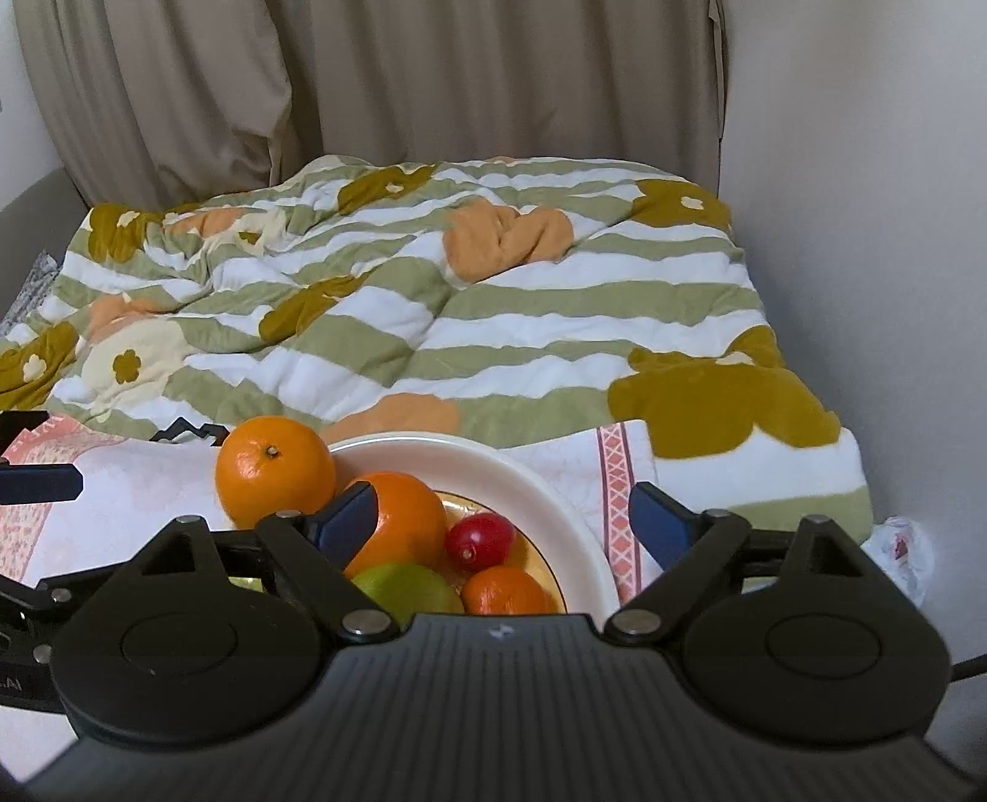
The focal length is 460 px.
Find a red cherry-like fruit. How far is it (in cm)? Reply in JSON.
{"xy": [479, 541], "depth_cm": 19.1}
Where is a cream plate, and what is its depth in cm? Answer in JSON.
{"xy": [524, 501], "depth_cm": 21.2}
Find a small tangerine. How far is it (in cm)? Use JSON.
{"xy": [505, 588], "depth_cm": 17.2}
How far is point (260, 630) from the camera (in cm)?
5.0
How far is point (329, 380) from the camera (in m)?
0.538
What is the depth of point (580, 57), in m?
0.951
